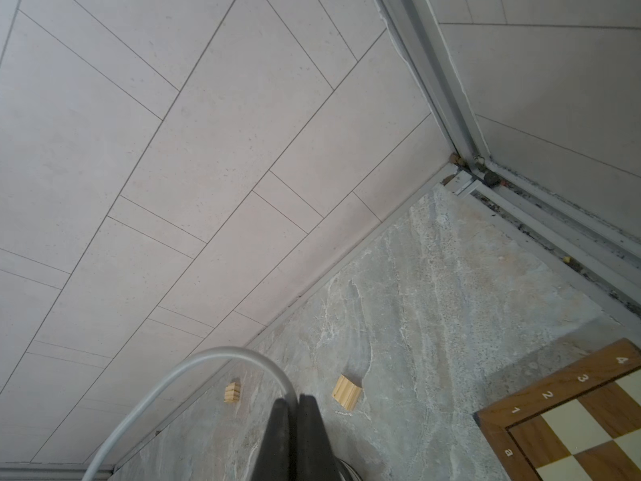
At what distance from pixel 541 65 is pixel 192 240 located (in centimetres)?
43.0

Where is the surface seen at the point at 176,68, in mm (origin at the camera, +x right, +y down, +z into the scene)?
(-156, -172, 287)

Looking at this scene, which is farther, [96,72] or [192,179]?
[192,179]

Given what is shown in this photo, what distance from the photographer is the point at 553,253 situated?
0.299 m

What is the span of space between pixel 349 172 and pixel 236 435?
1.512 feet

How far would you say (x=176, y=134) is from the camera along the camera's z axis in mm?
320

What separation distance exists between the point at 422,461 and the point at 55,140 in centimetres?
51.4

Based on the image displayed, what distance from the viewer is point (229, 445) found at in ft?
1.470

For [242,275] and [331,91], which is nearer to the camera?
[331,91]

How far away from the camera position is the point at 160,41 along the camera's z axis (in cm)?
27.2

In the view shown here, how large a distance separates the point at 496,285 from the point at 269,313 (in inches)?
15.50

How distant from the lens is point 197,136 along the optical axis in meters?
0.329

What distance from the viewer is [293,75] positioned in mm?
325

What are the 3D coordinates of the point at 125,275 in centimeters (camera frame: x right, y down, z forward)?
(-31.6, 5.2, 40.5)

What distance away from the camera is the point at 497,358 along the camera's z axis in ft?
0.913

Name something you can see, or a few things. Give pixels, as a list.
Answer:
- grey cable (181, 368)

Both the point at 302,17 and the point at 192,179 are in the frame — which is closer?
the point at 302,17

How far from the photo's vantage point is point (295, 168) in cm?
39.2
